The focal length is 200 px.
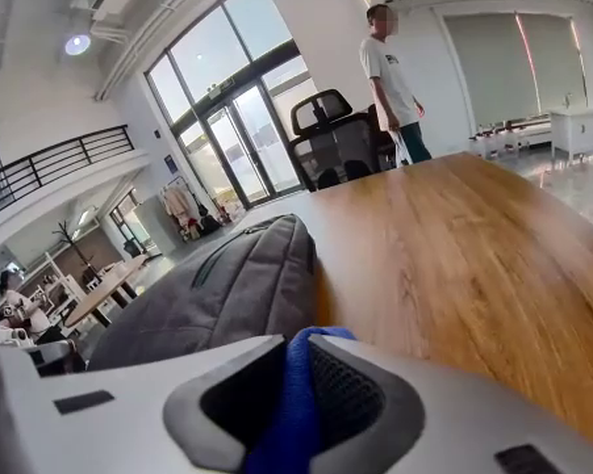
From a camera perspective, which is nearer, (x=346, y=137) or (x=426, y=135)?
(x=346, y=137)

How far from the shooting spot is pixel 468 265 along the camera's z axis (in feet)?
0.751

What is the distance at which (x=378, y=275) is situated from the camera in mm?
299

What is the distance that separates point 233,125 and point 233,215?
2.089m

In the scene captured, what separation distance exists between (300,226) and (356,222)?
182 millimetres

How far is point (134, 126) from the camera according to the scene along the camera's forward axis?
4083 millimetres

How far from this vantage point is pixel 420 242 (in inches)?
12.46

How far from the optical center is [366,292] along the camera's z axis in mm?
279

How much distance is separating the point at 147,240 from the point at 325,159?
6.741 m

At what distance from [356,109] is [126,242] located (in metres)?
7.547

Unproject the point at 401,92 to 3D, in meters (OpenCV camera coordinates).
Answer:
(0.770, -1.058, 1.172)

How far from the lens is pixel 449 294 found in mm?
211

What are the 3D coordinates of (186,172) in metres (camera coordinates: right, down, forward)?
(-2.764, -1.621, 4.486)

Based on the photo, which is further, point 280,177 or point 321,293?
point 280,177

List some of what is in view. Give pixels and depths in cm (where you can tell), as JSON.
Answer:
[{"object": "backpack", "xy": [218, 290], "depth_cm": 17.1}, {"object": "cloth", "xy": [291, 422]}]

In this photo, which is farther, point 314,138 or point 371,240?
point 314,138

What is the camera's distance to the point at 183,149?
4463 mm

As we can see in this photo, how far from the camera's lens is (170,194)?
4.714m
